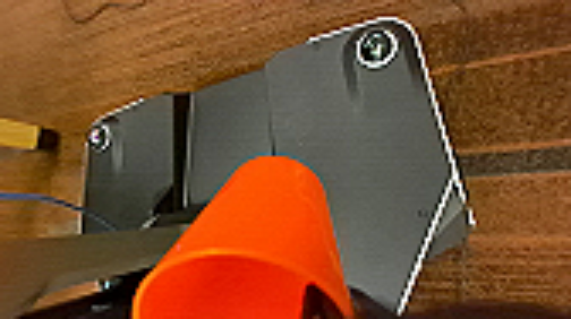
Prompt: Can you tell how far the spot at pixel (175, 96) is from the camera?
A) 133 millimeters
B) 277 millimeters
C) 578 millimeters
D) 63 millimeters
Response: C)

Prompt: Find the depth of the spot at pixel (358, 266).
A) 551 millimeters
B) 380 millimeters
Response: B)

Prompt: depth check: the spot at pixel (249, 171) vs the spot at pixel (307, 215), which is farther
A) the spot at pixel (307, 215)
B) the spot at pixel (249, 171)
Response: B)

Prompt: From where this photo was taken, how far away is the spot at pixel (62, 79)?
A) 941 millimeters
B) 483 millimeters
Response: A)

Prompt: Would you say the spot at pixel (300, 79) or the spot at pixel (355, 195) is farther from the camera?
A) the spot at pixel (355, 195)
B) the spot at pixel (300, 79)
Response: B)

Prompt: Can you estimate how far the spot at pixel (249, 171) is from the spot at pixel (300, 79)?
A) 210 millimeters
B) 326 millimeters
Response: B)

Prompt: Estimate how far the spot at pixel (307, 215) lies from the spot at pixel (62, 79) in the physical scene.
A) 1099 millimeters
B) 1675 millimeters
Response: A)

